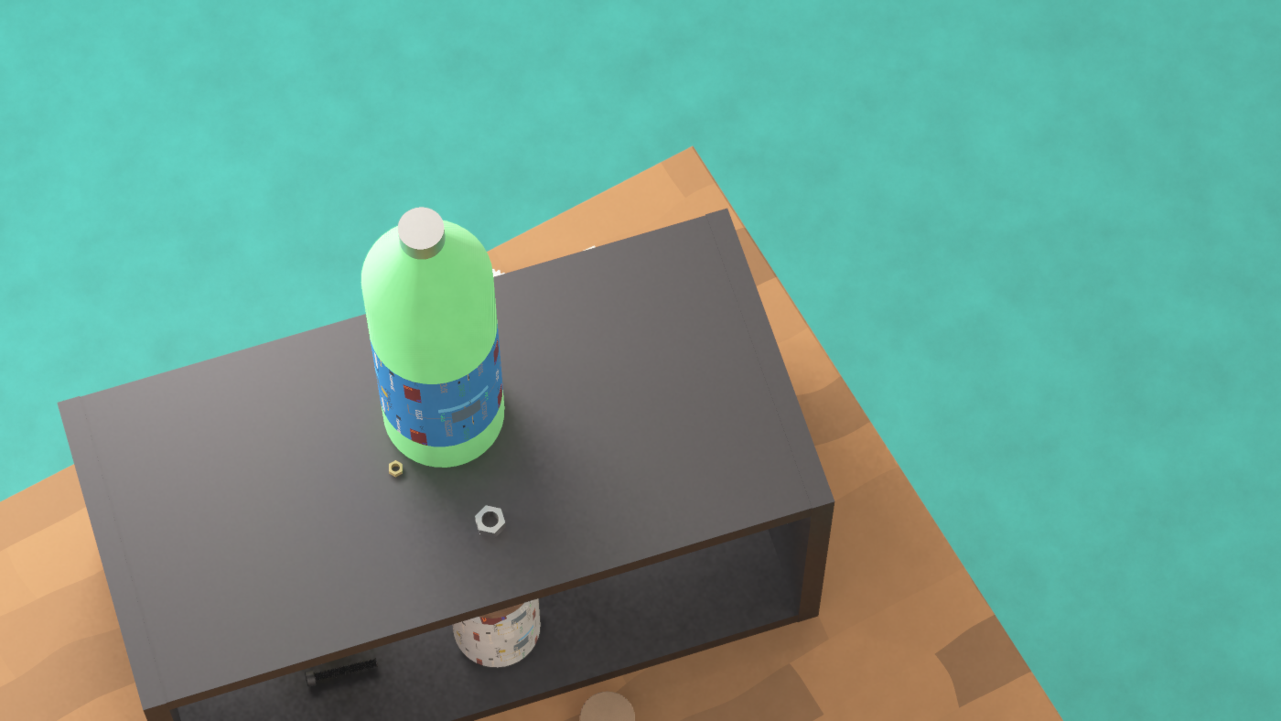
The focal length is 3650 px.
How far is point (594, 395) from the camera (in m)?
2.651
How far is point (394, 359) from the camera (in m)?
2.464
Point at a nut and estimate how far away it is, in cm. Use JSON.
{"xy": [490, 530], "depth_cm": 259.9}
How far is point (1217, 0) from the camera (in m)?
3.851
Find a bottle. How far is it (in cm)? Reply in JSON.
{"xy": [435, 339], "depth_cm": 241.7}
